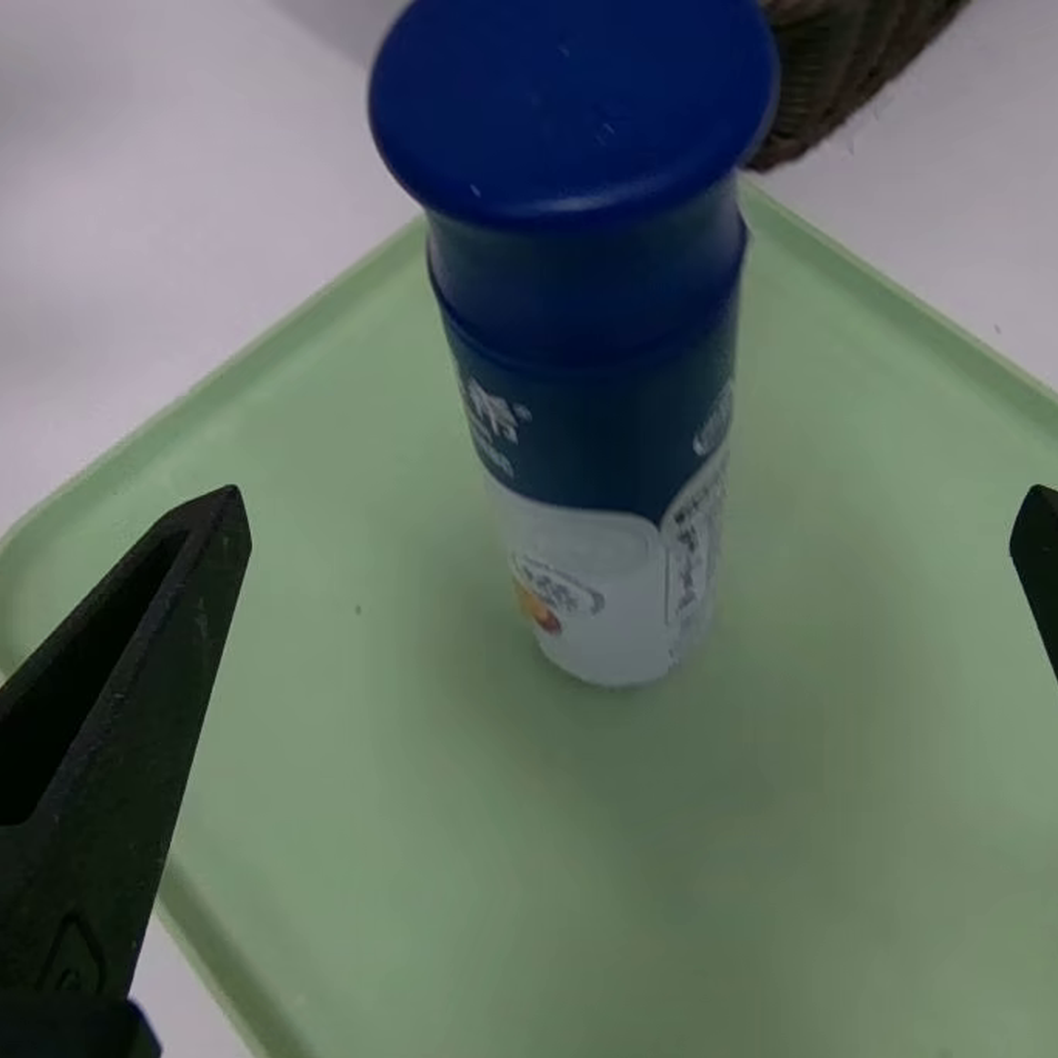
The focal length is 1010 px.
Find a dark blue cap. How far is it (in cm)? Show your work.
Position in the image: (569, 113)
Endpoints: (398, 180), (730, 180)
Apparent size = 730 - 398 = 332 px
Actual size ≈ 3.8 cm
Distance = focal length × actual size / apparent size = 1010 × 3.8 / 332 = 11.6 cm
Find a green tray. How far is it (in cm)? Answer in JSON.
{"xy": [741, 879], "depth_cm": 24.7}
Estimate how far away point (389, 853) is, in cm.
25.8
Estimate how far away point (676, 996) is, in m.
0.237
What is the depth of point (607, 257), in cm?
11.8
